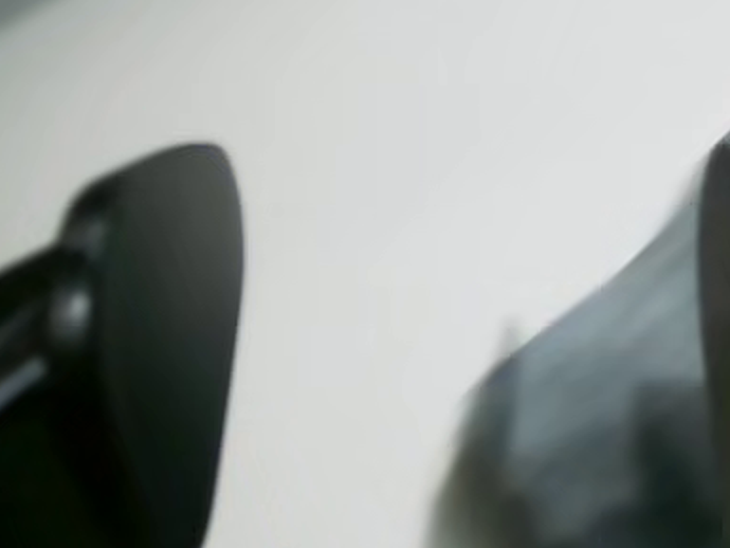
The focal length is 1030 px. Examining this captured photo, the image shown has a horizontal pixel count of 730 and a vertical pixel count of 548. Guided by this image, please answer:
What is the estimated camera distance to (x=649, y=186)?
11.74 inches

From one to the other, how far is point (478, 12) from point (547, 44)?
0.110 feet

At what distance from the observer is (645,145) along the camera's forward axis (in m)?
0.303

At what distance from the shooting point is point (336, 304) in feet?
1.156

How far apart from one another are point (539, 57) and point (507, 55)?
0.041 ft

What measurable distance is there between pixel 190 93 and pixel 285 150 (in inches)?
2.59

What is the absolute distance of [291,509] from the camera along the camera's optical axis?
332 millimetres

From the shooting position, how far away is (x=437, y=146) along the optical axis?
0.350m

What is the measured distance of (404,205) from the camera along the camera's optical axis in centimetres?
34.9

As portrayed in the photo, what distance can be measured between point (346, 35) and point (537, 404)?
172 mm

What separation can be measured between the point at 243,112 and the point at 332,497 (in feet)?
0.535

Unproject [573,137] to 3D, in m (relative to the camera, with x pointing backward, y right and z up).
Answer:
(-0.320, 0.066, 0.043)

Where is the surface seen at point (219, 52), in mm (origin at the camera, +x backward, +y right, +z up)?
(-435, -58, 91)

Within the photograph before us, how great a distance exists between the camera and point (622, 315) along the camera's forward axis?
0.289 meters

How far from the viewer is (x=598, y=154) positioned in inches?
12.29

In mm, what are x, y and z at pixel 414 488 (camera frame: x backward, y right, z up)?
(-308, 16, -64)

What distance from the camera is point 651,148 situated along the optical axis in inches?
11.88
